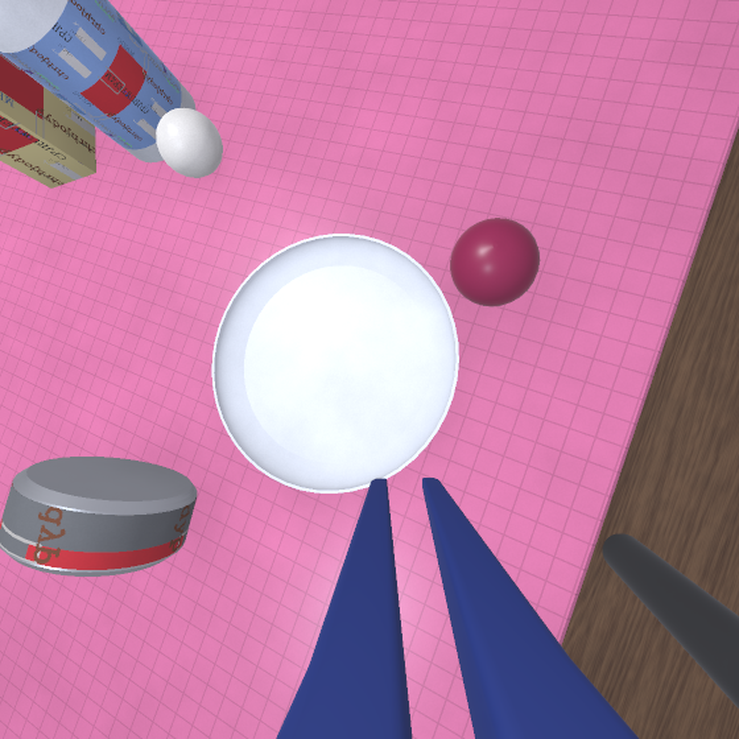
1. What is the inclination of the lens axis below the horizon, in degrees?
73°.
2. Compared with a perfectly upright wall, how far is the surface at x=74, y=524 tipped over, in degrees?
61°.
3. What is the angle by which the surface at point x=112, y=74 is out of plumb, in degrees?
0°.
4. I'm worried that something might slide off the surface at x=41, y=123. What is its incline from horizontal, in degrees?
90°.
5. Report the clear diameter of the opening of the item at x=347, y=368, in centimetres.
14 cm.
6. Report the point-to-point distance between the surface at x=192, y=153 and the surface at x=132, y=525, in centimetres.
22 cm.
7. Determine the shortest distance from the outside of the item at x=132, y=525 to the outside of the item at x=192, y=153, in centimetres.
19 cm.
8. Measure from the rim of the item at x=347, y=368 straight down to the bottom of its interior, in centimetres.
1 cm.
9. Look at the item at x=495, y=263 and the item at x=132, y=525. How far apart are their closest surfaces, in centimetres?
18 cm.
